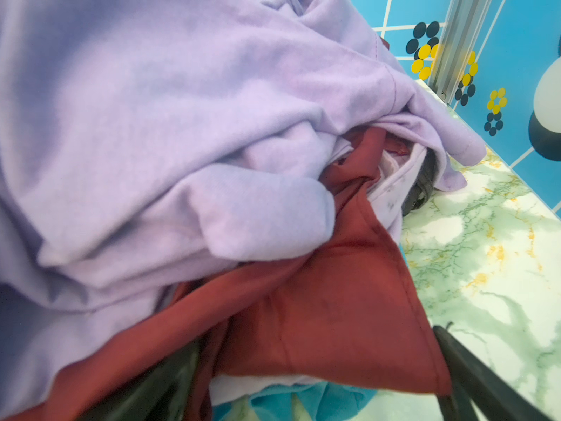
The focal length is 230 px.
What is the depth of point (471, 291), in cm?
17.4
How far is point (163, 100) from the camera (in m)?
0.071
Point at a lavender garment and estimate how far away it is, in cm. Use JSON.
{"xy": [151, 123], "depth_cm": 6.6}
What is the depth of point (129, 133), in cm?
6.4
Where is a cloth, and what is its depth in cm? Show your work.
Pixel: (331, 402)
Opposite edges: (248, 401), (369, 401)
Size in the image = 369 - 248 = 121 px
Physical size: about 6.8 cm
Distance = focal length * physical size / size in the image = 230 * 6.8 / 121 = 12.9 cm
